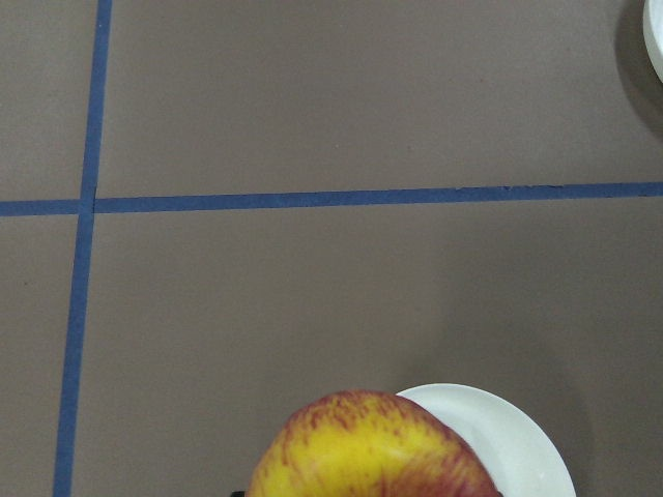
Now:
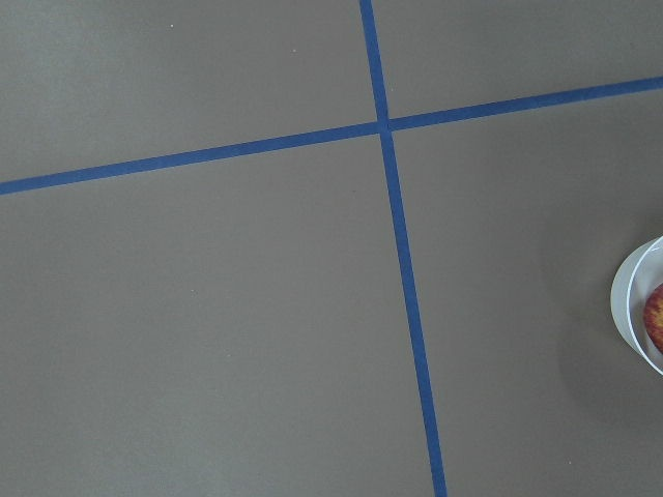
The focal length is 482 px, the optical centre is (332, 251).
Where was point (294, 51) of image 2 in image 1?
[1, 106]
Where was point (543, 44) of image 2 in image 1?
[300, 134]
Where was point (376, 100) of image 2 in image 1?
[84, 174]
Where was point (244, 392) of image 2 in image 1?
out of view
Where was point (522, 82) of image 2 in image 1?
[268, 175]
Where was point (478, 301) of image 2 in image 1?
[160, 462]
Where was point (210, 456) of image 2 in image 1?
out of view
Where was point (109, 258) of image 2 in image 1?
out of view
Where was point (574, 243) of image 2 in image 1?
[306, 391]
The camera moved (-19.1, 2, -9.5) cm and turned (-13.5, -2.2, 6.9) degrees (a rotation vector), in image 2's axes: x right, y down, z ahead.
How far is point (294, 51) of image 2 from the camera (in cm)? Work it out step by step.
Match in image 1: (1, 106)
Lens distortion: small
With the camera's turn undone = (1, 106) rotated by (13.5, 2.2, -6.9) degrees = (-25, 21)
Parallax in x = -25 − 294 = -319 px
Pixels from centre = -25 − 332 = -357 px
Depth = (focal length × move right − pixels from centre × move ahead) ÷ parallax = (482 × (-19.1) − (-357) × (-9.5)) ÷ (-319) = (-9206.2 − 3391.5) ÷ (-319) = -12597.7 ÷ (-319) = 39.5 cm
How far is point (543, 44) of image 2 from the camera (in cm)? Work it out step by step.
Match in image 1: (300, 134)
Lens distortion: small
With the camera's turn undone = (300, 134) rotated by (13.5, 2.2, -6.9) degrees = (294, 9)
Parallax in x = 294 − 543 = -249 px
Pixels from centre = 294 − 332 = -38 px
Depth = (focal length × move right − pixels from centre × move ahead) ÷ parallax = (482 × (-19.1) − (-38) × (-9.5)) ÷ (-249) = (-9206.2 − 361) ÷ (-249) = -9567.2 ÷ (-249) = 38.4 cm
